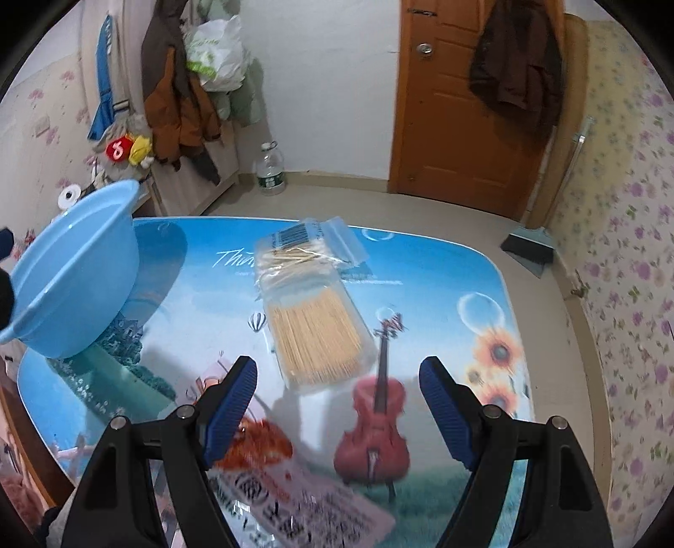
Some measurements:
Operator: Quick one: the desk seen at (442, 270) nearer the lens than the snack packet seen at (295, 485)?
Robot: No.
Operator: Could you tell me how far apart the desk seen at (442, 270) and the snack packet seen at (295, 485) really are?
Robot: Around 9.0 in, point to point.
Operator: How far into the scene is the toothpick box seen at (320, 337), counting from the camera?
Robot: Depth: 7.5 in.
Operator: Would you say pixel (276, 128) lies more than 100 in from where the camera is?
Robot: No.
